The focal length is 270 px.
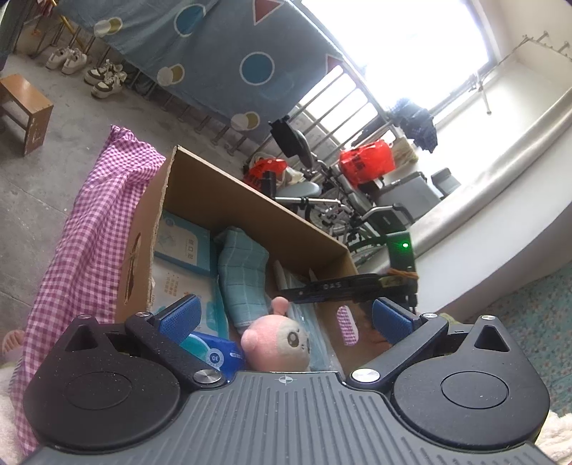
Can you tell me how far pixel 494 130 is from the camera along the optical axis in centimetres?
136.9

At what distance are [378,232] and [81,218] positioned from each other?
131.8cm

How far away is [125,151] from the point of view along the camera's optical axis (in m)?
0.356

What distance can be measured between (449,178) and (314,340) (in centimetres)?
162.4

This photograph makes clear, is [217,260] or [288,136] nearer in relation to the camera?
[217,260]

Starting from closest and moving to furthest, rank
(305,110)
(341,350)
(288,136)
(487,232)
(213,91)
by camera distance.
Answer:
1. (341,350)
2. (487,232)
3. (288,136)
4. (213,91)
5. (305,110)

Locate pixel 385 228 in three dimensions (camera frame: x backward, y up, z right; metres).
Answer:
(-1.339, 0.038, 0.521)

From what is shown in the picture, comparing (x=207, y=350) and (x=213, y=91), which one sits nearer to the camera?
(x=207, y=350)

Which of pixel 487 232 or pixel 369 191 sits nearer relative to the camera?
pixel 487 232

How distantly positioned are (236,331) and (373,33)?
1953 millimetres

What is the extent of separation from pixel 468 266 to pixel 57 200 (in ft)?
4.961

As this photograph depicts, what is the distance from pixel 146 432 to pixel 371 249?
1.449 m

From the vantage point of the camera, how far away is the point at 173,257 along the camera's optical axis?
0.302 m

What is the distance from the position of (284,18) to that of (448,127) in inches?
61.24

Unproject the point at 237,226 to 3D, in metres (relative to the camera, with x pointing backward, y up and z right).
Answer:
(-0.383, 0.013, -0.070)

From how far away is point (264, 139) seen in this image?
1689mm

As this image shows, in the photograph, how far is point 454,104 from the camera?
175.3 centimetres

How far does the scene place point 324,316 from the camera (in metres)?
0.482

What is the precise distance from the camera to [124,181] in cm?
28.6

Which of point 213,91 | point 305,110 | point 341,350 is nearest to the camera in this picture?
point 341,350

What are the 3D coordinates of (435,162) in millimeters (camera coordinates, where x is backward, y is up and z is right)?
(-1751, 552, 1124)

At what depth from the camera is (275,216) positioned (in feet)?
1.277

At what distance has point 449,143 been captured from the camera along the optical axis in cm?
172.9
